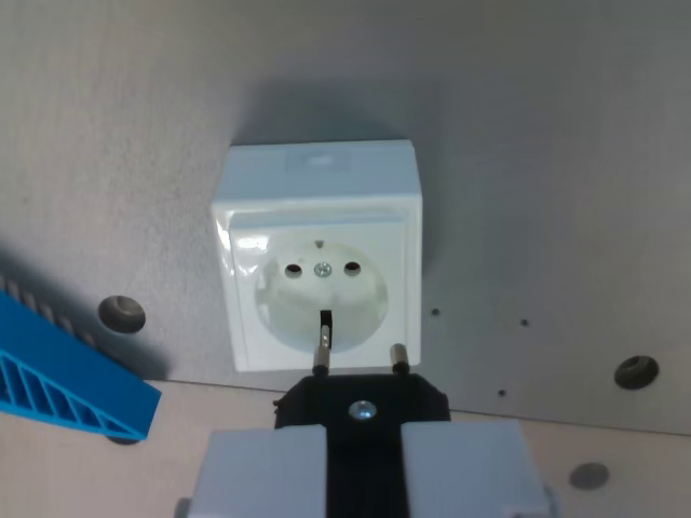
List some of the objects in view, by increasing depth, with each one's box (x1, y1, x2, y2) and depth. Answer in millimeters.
1. white power socket: [212, 140, 422, 371], 188 mm
2. blue plastic part: [0, 291, 161, 440], 236 mm

